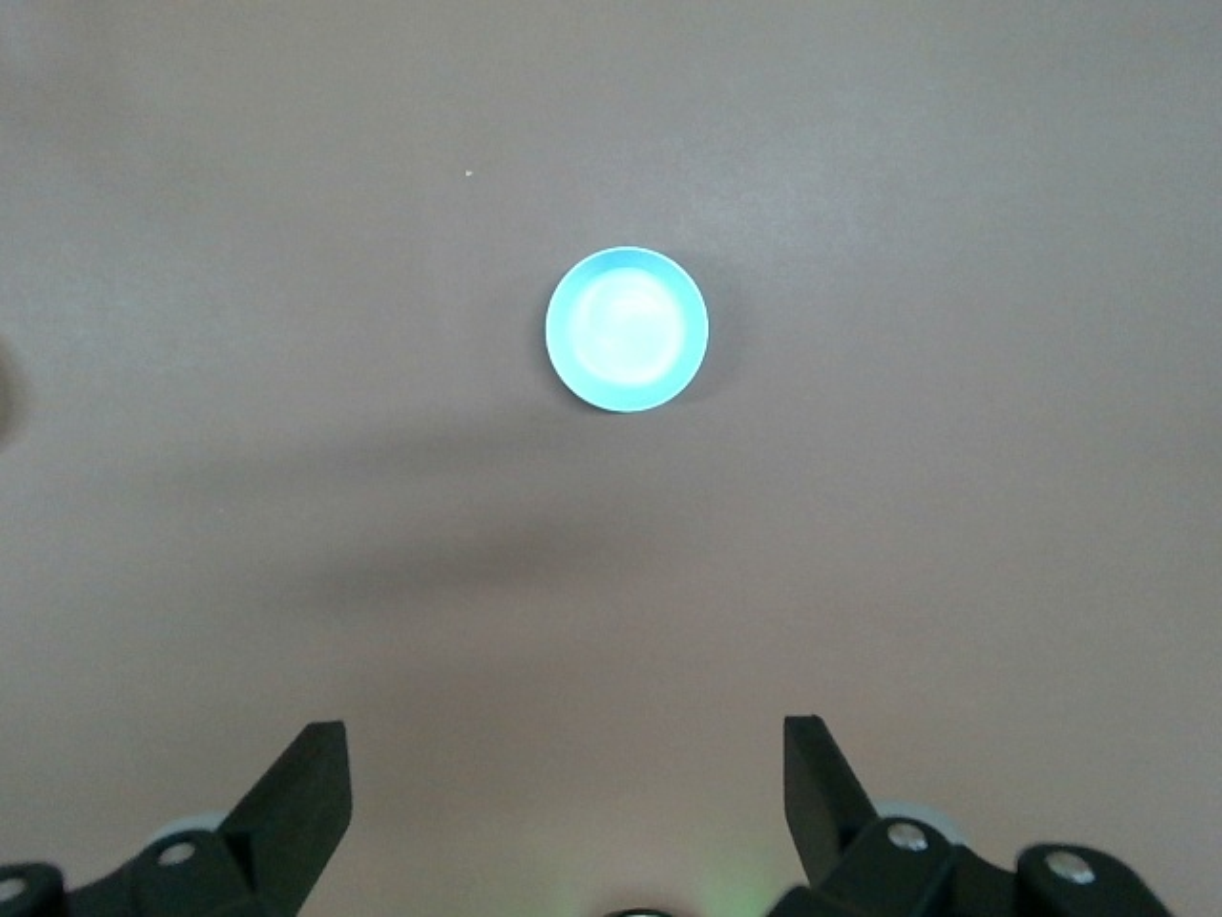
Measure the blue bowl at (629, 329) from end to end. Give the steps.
Actual size ≈ 12.4 cm
Opposite edges: (627, 247), (627, 411)
Size in the image = 411 − 247 = 164 px
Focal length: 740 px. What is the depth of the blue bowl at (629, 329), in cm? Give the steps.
Depth = focal length × actual size ÷ size in the image = 740 × 12.4 ÷ 164 = 56.0 cm
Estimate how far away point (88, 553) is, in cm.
63.2
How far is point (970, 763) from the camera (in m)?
0.655
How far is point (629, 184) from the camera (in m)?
0.568
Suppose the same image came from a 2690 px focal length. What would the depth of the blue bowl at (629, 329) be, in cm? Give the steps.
Depth = focal length × actual size ÷ size in the image = 2690 × 12.4 ÷ 164 = 203.4 cm
